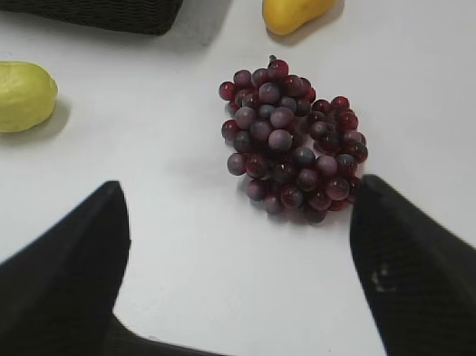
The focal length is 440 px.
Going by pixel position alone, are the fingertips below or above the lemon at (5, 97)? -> below
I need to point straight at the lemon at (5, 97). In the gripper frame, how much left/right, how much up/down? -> left by 8.4in, then down by 3.1in
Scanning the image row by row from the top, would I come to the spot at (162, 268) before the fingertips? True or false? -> false
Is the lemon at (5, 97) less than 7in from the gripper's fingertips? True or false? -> false
